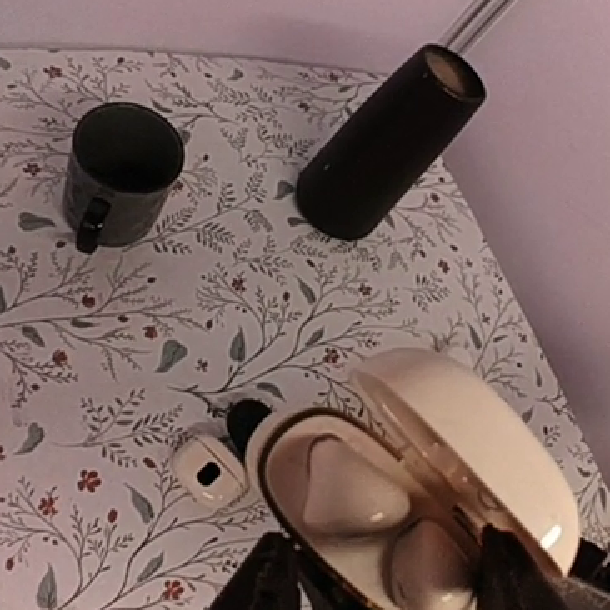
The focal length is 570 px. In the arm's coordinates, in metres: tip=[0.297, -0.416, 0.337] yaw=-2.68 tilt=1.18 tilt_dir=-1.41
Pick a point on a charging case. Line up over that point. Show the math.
Charging case: at (442, 434)
Spot straight below the gripper: (389, 555)
Error right in the picture ≈ -0.008 m, after correcting for the viewing angle (in raw pixels, the point is right of the landing spot)
Error up in the picture ≈ 0.015 m
Picture right, in the arm's axes = (cos(yaw), sin(yaw)) = (cos(-2.68), sin(-2.68)) = (-0.895, -0.445)
Picture up, in the arm's axes = (-sin(yaw), cos(yaw)) = (0.445, -0.895)
Move = error right × picture right + error up × picture up = -0.008 × (-0.895, -0.445) + 0.015 × (0.445, -0.895) = (0.014, -0.010) m
Target = tip + move = (0.297, -0.416) + (0.014, -0.010) = (0.311, -0.426) m
Length of the move = √(0.014² + (-0.010)²) = 0.017 m
Lined up before moving (within 0.02 m)? 0.017 < 0.02, so yes
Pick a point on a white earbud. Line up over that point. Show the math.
White earbud: at (352, 500)
Spot straight below the gripper: (389, 555)
Error right in the picture ≈ -0.013 m
Error up in the picture ≈ 0.007 m
Picture right, in the arm's axes = (cos(yaw), sin(yaw)) = (cos(-2.68), sin(-2.68)) = (-0.895, -0.445)
Picture up, in the arm's axes = (-sin(yaw), cos(yaw)) = (0.445, -0.895)
Move = error right × picture right + error up × picture up = -0.013 × (-0.895, -0.445) + 0.007 × (0.445, -0.895) = (0.015, 0.000) m
Target = tip + move = (0.297, -0.416) + (0.015, 0.000) = (0.312, -0.416) m
Length of the move = √(0.015² + 0.000²) = 0.015 m
Lined up before moving (within 0.02 m)? 0.015 < 0.02, so yes
